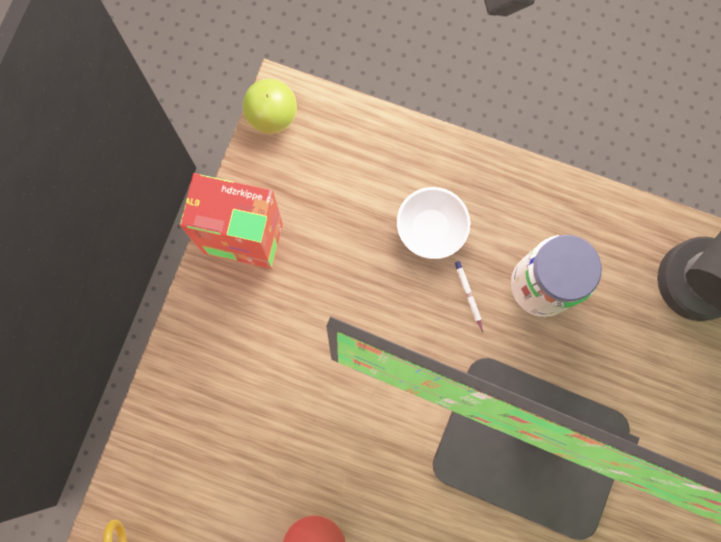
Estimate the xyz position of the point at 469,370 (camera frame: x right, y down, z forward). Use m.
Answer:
(0.140, 0.127, 1.021)

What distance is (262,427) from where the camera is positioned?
3.313 ft

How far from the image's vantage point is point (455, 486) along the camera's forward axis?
0.993m

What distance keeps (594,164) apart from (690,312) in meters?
0.957

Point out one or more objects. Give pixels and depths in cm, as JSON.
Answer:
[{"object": "pen", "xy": [469, 294], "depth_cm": 104.0}, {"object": "monitor", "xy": [525, 466], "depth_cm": 99.9}, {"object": "bowl", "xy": [433, 223], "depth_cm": 106.0}, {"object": "jar", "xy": [556, 276], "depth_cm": 92.7}]

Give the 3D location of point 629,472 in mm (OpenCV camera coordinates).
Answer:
(245, 183, 721)

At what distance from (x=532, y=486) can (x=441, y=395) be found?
319 millimetres

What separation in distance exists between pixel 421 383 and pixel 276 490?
367 millimetres

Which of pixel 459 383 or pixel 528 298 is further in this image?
pixel 528 298

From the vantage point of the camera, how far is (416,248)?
1.042 meters

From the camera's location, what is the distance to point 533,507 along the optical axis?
99.0cm

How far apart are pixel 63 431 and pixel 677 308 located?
1.201 metres

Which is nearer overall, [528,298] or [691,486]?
[691,486]

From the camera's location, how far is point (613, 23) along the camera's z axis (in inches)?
77.99

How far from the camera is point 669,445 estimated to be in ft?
3.341

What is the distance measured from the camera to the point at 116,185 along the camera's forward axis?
1432 mm

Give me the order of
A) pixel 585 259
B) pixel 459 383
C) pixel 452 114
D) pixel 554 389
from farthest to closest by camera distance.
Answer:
pixel 452 114 → pixel 554 389 → pixel 585 259 → pixel 459 383

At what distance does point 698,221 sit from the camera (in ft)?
3.525
